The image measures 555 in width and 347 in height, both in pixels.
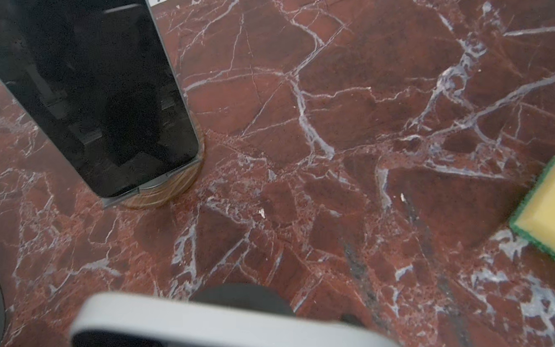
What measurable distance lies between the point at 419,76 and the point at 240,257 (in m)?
0.209

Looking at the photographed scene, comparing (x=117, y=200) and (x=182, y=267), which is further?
(x=182, y=267)

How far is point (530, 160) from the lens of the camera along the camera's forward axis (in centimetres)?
24.7

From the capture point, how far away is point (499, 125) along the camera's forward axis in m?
0.256

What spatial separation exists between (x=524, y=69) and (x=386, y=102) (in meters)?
0.119

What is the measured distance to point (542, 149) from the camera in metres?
0.251

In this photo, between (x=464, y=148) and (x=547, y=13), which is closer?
(x=464, y=148)

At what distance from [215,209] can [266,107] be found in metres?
0.094

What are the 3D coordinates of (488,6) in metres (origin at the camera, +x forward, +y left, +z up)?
(0.303, -0.192, 0.147)

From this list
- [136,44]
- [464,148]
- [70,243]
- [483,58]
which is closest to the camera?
[136,44]

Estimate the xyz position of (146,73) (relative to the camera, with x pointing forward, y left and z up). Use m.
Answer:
(0.131, 0.066, 0.047)

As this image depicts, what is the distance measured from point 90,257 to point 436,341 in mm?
235

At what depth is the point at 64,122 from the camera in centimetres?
12.2

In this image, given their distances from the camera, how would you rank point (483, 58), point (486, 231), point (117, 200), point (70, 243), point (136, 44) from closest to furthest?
1. point (136, 44)
2. point (117, 200)
3. point (70, 243)
4. point (486, 231)
5. point (483, 58)

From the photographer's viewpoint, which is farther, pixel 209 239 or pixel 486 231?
pixel 486 231

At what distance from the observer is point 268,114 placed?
0.244 m

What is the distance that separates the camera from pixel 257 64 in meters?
0.262

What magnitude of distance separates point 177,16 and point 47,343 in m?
0.286

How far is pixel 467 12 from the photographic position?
0.299 metres

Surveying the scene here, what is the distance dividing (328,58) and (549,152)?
175 millimetres

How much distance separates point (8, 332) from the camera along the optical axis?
16.7 cm

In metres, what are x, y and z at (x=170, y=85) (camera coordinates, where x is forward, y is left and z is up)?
(0.142, 0.057, 0.044)

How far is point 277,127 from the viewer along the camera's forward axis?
0.240m
